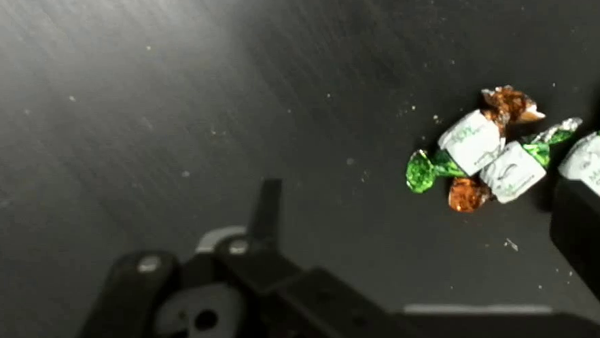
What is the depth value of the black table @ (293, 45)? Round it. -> 19 cm.
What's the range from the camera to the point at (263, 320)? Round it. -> 10 cm.
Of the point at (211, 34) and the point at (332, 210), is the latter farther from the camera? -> Yep.
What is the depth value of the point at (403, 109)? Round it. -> 20 cm.
